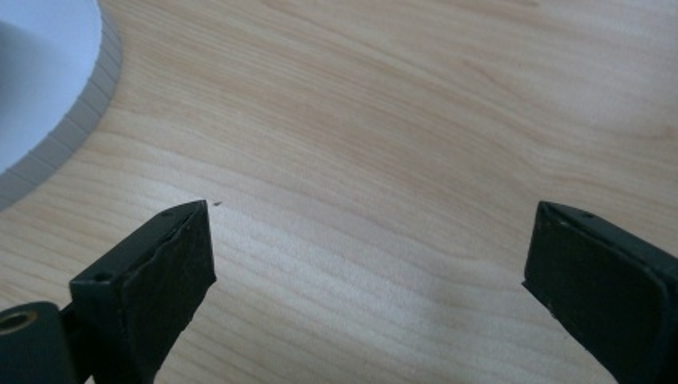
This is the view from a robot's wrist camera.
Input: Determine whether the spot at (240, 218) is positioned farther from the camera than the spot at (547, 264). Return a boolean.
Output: True
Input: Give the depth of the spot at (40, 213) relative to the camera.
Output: 14.4 cm.
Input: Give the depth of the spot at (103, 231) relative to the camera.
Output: 14.1 cm.
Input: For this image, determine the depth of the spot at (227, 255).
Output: 13.7 cm.
